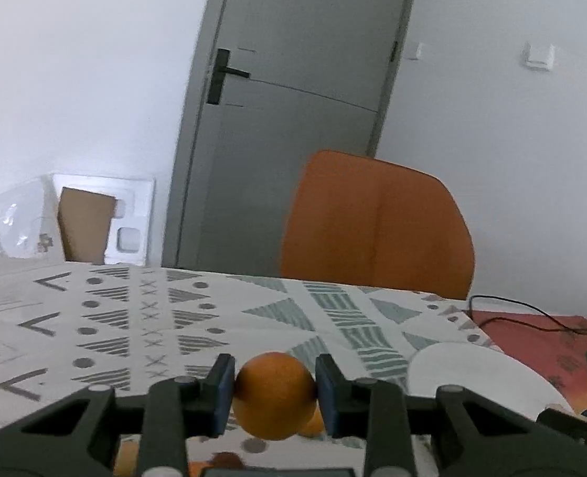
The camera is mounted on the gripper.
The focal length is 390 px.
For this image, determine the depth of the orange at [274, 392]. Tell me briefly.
About 127 millimeters.
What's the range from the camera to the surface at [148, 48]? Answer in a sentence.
It's 1363 millimeters away.
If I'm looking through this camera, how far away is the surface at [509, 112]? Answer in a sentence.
It's roughly 1050 millimeters from the lens.
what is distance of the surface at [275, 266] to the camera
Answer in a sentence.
It's 1862 millimeters away.
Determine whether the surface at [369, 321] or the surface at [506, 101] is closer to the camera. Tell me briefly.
The surface at [369, 321], I think.
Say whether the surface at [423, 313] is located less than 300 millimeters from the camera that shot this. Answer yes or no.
no
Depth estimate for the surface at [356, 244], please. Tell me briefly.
Estimated at 802 millimeters.
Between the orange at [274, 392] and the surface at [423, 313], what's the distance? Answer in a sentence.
I'd say 441 millimeters.
